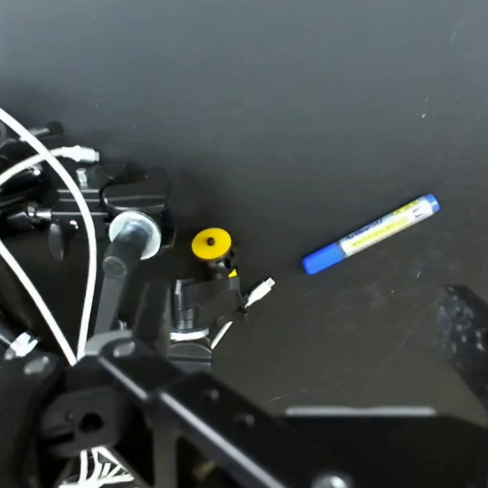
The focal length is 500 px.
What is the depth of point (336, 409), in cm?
57.8
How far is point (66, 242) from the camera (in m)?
0.35
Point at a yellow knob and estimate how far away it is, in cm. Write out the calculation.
Pixel: (212, 241)
Opposite edges: (192, 244), (231, 244)
Apparent size = 231 − 192 = 39 px
Real size ≈ 3.4 cm
Distance = focal length × real size ÷ apparent size = 500 × 3.4 ÷ 39 = 43.6 cm
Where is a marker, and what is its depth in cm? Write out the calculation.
Pixel: (423, 207)
Opposite edges: (303, 268), (437, 200)
Apparent size = √((437 − 303)² + (268 − 200)²) = 150 px
Real size ≈ 13.3 cm
Distance = focal length × real size ÷ apparent size = 500 × 13.3 ÷ 150 = 44.3 cm
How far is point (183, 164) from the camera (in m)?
0.43
